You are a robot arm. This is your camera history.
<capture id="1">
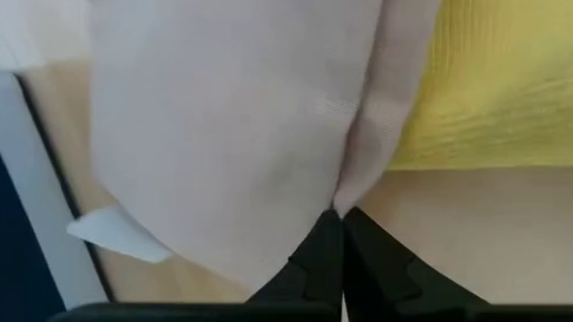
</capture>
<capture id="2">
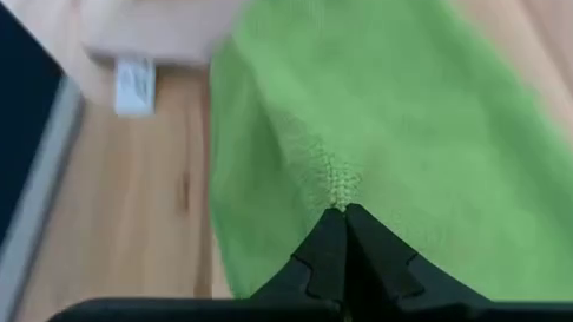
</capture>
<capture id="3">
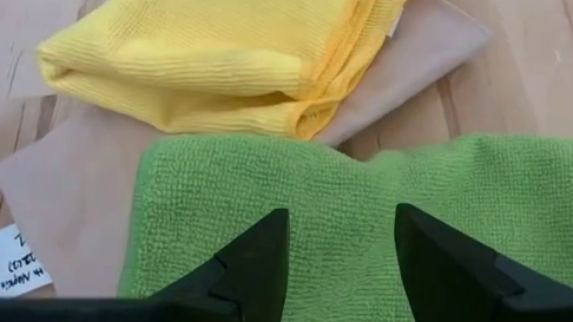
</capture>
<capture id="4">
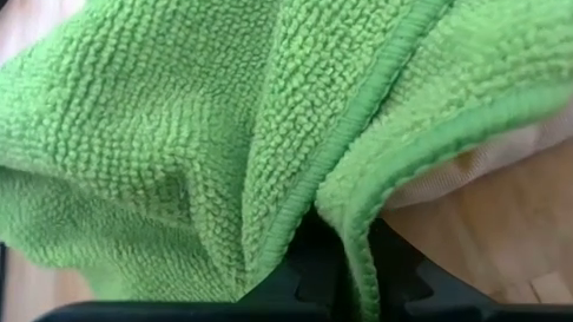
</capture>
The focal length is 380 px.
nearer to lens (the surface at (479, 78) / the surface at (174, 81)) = the surface at (479, 78)
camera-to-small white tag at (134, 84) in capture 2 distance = 12 inches
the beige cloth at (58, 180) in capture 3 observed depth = 9 inches
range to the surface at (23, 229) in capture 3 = 8 inches
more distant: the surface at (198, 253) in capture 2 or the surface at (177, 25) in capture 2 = the surface at (177, 25) in capture 2
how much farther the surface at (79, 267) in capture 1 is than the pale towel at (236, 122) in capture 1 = 3 inches
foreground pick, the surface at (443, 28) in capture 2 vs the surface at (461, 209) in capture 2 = the surface at (461, 209) in capture 2
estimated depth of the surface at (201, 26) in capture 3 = 8 inches
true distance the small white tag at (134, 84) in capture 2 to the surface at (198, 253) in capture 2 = 6 inches
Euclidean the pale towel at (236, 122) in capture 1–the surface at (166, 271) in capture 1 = 4 inches
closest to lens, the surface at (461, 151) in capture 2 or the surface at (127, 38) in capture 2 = the surface at (461, 151) in capture 2
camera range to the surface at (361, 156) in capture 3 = 8 inches
